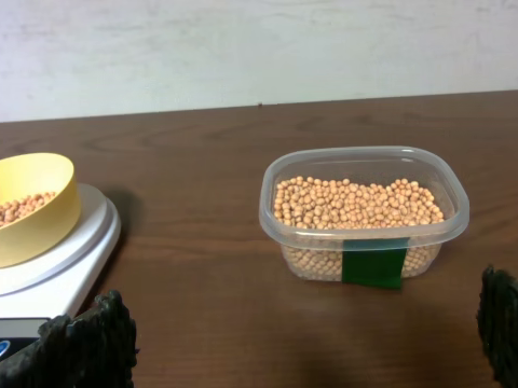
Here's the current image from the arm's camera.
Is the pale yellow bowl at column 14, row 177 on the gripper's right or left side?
left
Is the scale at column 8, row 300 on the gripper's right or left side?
left
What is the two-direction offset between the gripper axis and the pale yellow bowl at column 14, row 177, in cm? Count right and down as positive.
(-27.1, 5.5)
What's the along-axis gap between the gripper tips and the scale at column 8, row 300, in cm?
14.2
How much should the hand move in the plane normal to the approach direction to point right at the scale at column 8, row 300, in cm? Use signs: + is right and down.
(-22.8, 12.2)
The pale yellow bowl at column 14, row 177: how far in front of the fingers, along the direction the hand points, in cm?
23.7
